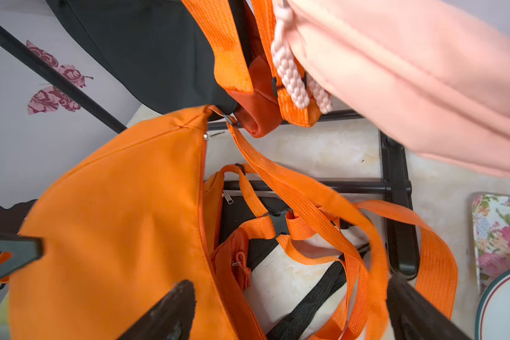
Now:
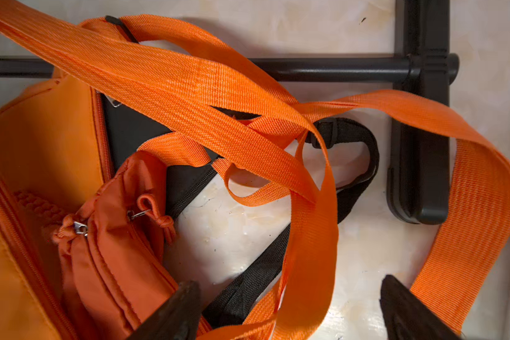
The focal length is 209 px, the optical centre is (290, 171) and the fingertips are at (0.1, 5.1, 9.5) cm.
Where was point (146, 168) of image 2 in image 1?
[242, 237]
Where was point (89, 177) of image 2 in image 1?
[210, 240]
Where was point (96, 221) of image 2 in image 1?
[216, 264]
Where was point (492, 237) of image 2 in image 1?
[447, 285]
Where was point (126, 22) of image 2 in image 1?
[243, 166]
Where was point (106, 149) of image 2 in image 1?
[219, 225]
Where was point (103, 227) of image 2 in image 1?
[219, 268]
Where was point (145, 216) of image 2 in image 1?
[237, 266]
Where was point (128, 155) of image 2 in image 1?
[233, 229]
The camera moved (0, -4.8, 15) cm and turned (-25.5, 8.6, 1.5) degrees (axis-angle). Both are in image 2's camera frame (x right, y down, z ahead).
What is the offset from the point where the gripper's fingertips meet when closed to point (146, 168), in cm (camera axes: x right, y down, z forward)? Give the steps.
Match in image 1: (242, 237)
Lens distortion: small
Without the rotation = (242, 237) rotated by (25.5, -8.6, -1.5) degrees = (210, 144)
Parallax in x = 210 - 146 = 64 px
Pixels from centre = 210 - 290 = -80 px
Depth = (focal length * move right - pixels from centre * move ahead) / parallax = (209 * 0 - (-80) * 15) / 64 = (0 - (-1200)) / 64 = 1200 / 64 = 18.8 cm
Right of the camera = (x - centre x) * depth / focal length = (146 - 290) * 18.8 / 209 = -13.0 cm
Down from the camera = (y - centre y) * depth / focal length = (168 - 171) * 18.8 / 209 = -0.3 cm
Offset = (right, down, depth) - fingertips = (-13.0, -0.3, 18.8) - (0.1, 5.1, 9.5) = (-13.1, -5.4, 9.3) cm
Between the fingers? no
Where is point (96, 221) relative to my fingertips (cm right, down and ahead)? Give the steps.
Match in image 1: (216, 264)
Lens distortion: small
Without the rotation = (216, 264) rotated by (25.5, -8.6, -1.5) degrees = (188, 170)
Parallax in x = 188 - 96 = 92 px
Pixels from centre = 188 - 290 = -102 px
Depth = (focal length * move right - pixels from centre * move ahead) / parallax = (209 * 0 - (-102) * 15) / 92 = (0 - (-1530)) / 92 = 1530 / 92 = 16.6 cm
Right of the camera ≈ -15.4 cm
Down from the camera ≈ 3.8 cm
Offset = (right, down, depth) - fingertips = (-15.4, 3.8, 16.6) - (0.1, 5.1, 9.5) = (-15.5, -1.3, 7.1) cm
Between the fingers? no
